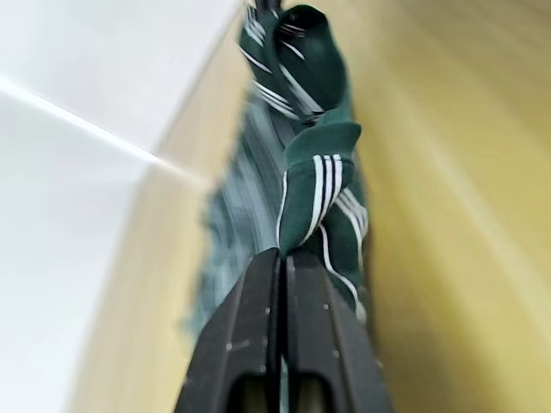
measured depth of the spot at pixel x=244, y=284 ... 72 millimetres
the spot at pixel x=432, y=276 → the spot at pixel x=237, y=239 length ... 141 millimetres
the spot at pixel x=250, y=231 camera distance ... 199 millimetres
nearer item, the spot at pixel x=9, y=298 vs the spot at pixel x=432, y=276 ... the spot at pixel x=432, y=276
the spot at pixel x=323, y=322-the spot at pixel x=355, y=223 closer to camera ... the spot at pixel x=323, y=322
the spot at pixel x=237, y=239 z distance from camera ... 209 millimetres
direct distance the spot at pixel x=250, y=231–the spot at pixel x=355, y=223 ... 106 millimetres
